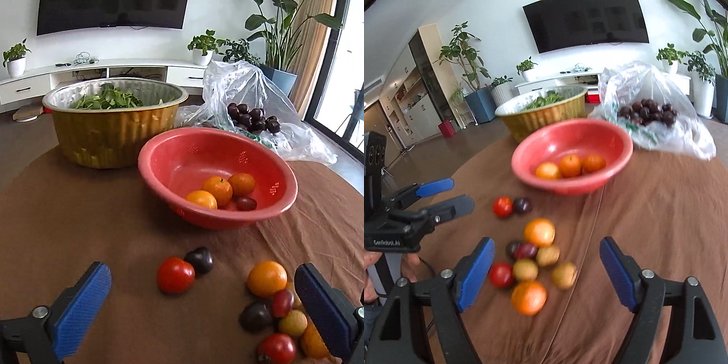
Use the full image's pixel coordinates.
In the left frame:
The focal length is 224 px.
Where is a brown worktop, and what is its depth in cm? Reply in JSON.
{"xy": [100, 222], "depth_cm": 23.7}
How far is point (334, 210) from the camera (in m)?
0.339
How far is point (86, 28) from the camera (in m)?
1.302
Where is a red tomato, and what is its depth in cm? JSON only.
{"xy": [175, 275], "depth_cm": 17.9}
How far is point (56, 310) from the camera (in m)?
0.064
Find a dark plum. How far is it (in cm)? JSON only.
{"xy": [200, 260], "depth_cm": 20.3}
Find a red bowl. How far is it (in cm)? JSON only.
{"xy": [172, 157], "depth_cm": 31.5}
